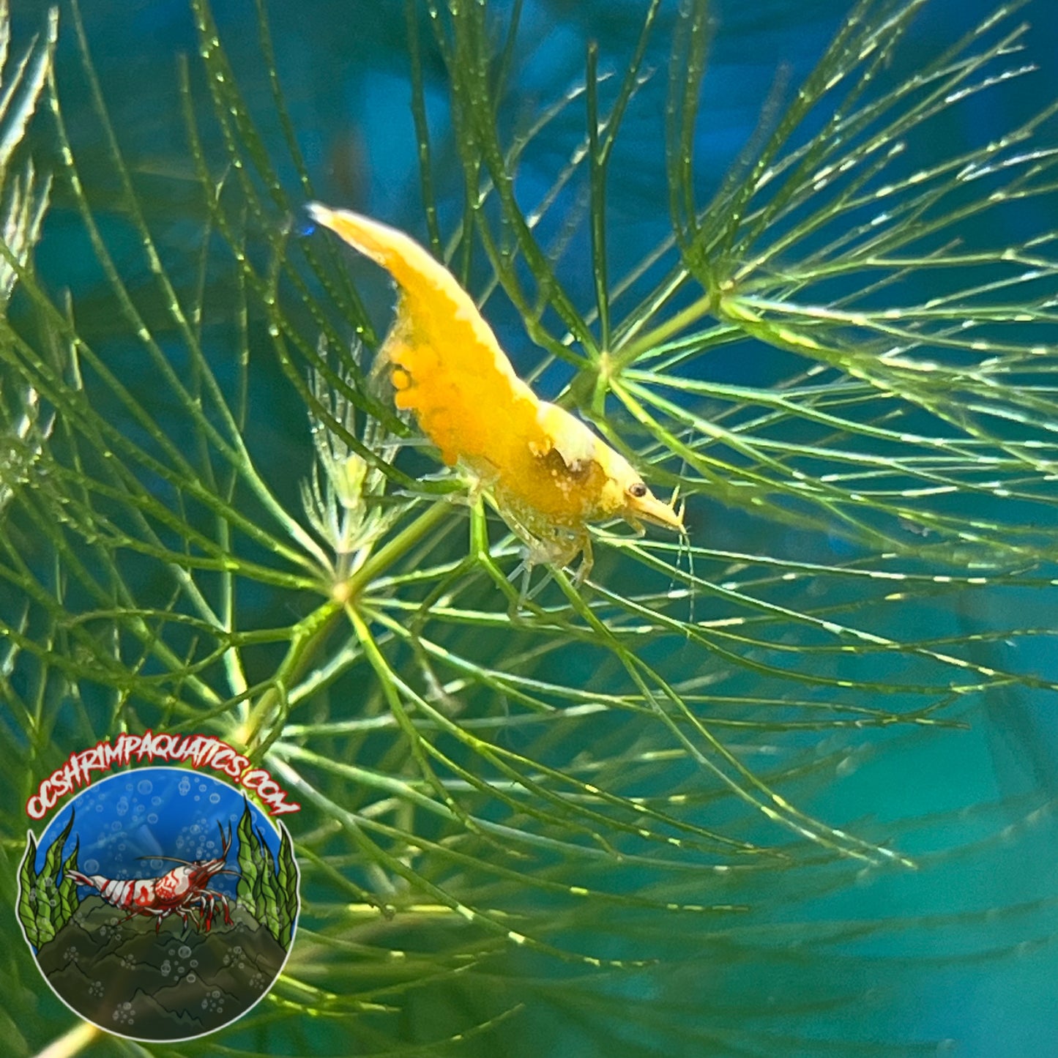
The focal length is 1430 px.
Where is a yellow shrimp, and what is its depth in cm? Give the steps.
Pixel: (495, 408)
Edge pixels: (318, 202), (591, 564)
Size in the image = sqrt((591 - 318)^2 + (564 - 202)^2) = 453 px
True size ≈ 2.2 cm
Distance from the camera = focal length * true size / size in the image = 1430 * 2.2 / 453 = 6.9 cm
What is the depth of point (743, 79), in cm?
8.3
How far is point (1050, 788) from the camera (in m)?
0.094
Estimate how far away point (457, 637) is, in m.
0.094
